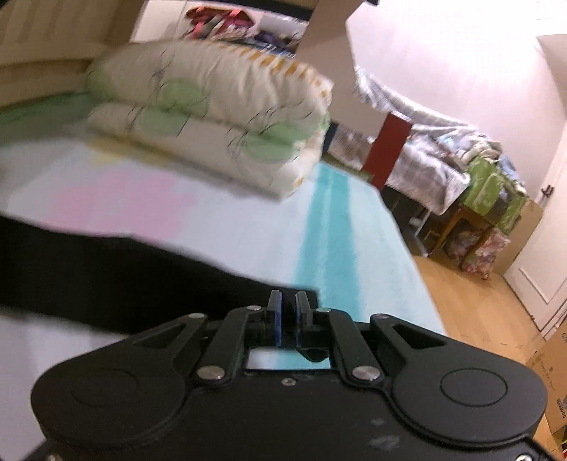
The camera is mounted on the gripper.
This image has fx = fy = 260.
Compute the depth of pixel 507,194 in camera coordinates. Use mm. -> ~1181mm
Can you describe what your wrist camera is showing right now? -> The view looks across a bed covered with a pale, coloured-stripe sheet, with a dark piece of fabric lying on it and folded, leaf-patterned bedding stacked near the headboard. Behind the bed are piles of cloth and other household items beside a wooden-looking floor and a white door. My black gripper fills the bottom of the picture.
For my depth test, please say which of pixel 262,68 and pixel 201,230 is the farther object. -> Pixel 262,68
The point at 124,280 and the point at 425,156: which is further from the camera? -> The point at 425,156
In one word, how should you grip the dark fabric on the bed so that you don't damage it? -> Gently
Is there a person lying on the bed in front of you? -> No, nobody is visible there.
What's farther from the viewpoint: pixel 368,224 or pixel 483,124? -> Pixel 483,124
